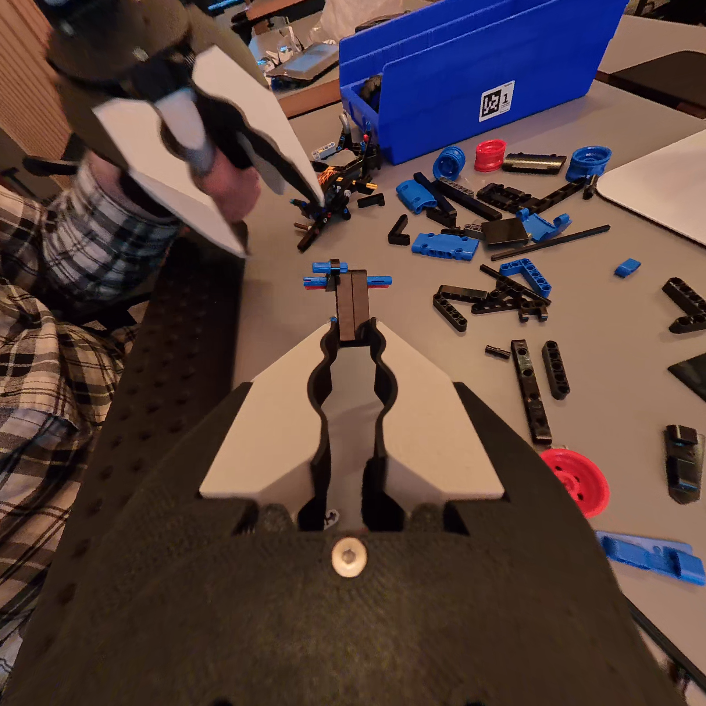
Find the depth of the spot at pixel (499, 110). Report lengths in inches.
Around 14.6 in

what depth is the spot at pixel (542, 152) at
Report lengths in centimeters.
Around 33.4 cm

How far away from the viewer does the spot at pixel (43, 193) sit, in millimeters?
Around 1993 mm

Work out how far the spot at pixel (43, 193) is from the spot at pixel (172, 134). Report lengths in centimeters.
Around 286.9 cm

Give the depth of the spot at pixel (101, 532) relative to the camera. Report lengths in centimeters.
Around 17.6 cm

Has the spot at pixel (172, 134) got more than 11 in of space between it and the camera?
No

